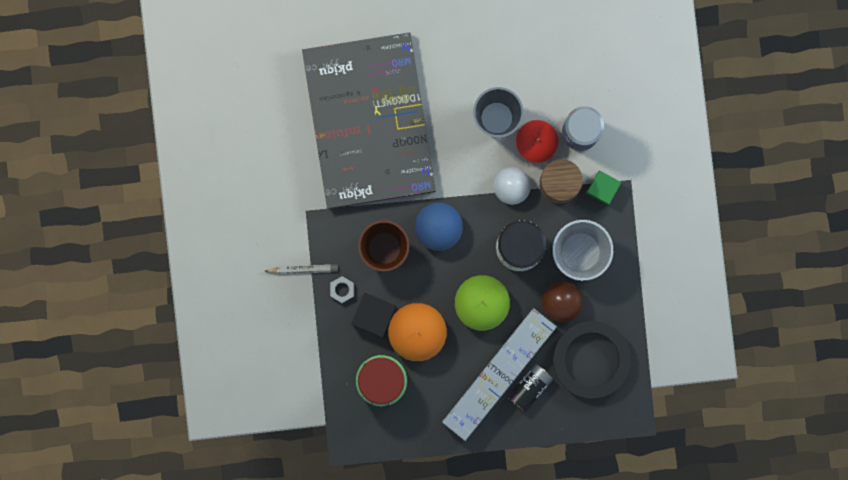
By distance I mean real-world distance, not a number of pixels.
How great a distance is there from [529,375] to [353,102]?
1.481ft

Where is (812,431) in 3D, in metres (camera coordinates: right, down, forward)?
(0.622, 0.307, 6.016)

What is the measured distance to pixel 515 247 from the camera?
5123 millimetres

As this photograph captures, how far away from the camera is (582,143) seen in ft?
16.799

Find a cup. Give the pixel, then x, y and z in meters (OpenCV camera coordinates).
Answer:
(383,245), at (-0.057, 0.008, 5.242)

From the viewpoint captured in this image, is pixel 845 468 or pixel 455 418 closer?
pixel 455 418

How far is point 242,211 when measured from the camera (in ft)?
17.220

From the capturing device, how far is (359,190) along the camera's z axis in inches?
205.38

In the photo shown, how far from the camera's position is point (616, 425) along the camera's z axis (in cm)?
523.5

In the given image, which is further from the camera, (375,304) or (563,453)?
(563,453)

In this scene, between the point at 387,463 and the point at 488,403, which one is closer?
the point at 488,403

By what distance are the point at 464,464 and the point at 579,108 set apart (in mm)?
1052

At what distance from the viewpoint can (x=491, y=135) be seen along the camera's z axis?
5139 millimetres

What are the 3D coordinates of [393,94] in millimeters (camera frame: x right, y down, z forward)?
(-42, -202, 5222)

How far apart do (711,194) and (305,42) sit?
1.990 feet

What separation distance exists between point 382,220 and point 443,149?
0.164 meters

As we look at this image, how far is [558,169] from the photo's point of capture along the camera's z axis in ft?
16.956

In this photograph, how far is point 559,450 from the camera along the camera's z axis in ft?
19.733
